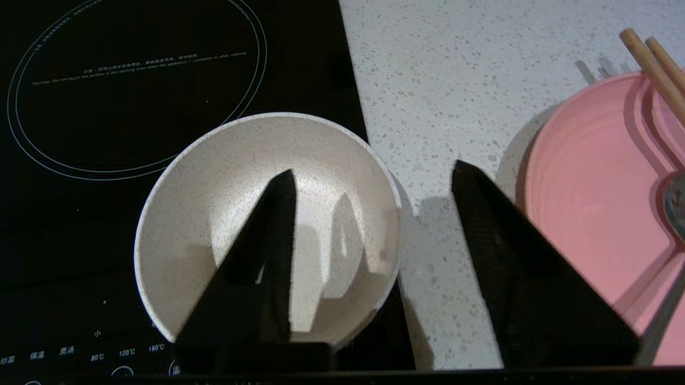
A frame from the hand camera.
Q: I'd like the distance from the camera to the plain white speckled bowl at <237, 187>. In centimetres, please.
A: about 19.3 centimeters
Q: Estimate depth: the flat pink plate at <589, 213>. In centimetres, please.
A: about 19.4 centimeters
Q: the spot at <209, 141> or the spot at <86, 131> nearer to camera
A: the spot at <209, 141>
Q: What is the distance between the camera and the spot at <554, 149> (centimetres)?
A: about 20.5 centimeters
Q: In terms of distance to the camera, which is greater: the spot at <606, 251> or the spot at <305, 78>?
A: the spot at <305, 78>
